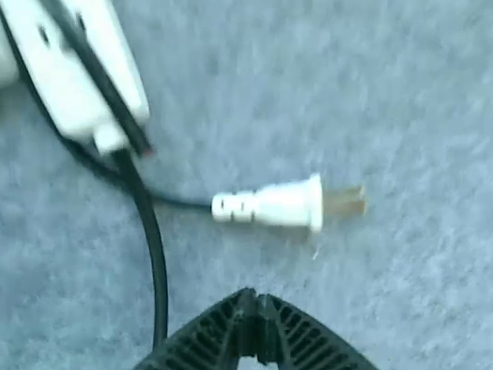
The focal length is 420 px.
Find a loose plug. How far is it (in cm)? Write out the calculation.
Pixel: (283, 204)
Opposite edges: (221, 222), (363, 193)
Size in the image = √((363 − 221)² + (222 − 193)²) = 145 px
True size ≈ 5.5 cm
Depth = focal length × true size / size in the image = 420 × 5.5 / 145 = 15.9 cm
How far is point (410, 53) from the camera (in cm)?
16.8
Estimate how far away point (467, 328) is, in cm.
17.2
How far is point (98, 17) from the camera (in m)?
0.139
